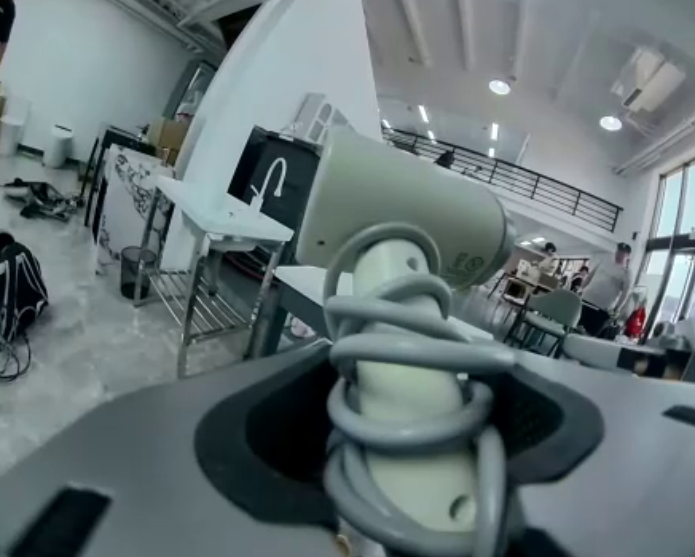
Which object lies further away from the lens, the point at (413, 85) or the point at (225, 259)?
The point at (413, 85).
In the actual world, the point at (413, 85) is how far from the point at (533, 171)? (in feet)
~15.9 feet.
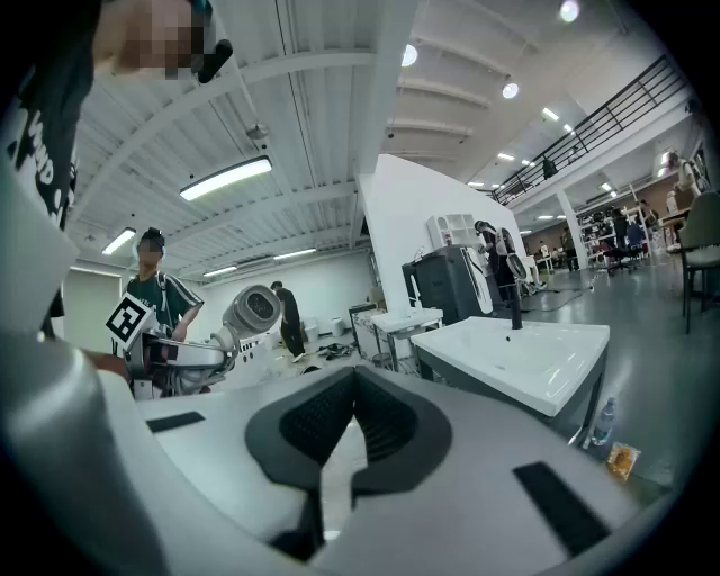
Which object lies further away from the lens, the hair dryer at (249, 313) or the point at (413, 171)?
The point at (413, 171).
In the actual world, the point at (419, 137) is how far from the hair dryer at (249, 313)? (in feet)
~25.8 feet.
